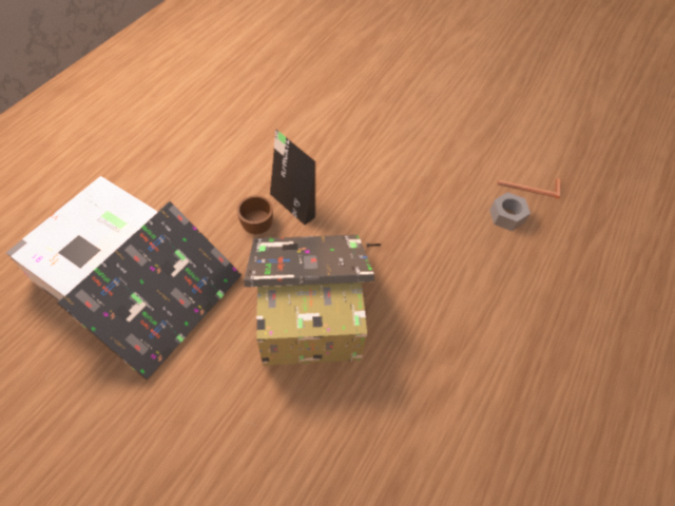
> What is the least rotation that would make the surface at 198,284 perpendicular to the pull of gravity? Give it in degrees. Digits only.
38
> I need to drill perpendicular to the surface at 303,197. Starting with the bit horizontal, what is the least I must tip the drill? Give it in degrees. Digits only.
10
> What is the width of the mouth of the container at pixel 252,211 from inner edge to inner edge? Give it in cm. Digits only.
4
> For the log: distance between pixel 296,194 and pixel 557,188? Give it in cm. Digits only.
33
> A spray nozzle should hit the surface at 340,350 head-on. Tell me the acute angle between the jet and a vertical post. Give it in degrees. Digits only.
90
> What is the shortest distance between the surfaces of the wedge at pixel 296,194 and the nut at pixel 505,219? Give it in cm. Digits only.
22
